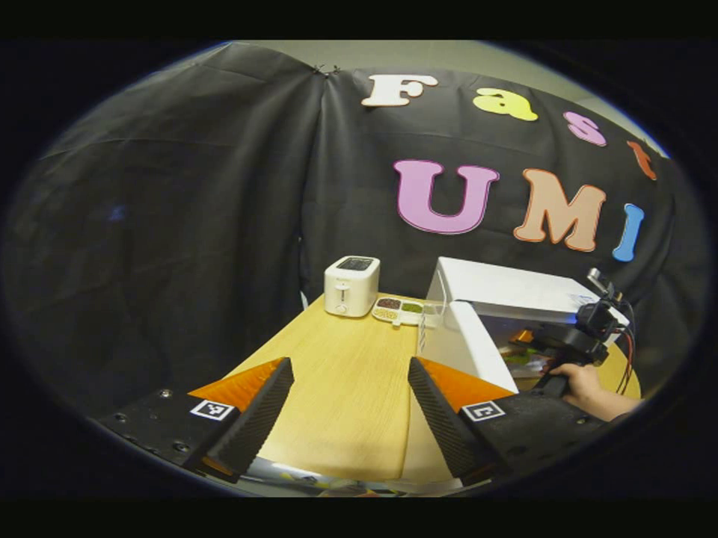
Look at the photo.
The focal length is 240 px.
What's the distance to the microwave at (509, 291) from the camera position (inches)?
around 13.7 inches
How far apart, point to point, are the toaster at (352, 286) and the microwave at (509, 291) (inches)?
around 14.6 inches
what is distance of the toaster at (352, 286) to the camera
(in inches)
around 23.5 inches
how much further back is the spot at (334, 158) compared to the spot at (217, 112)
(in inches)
around 12.7 inches
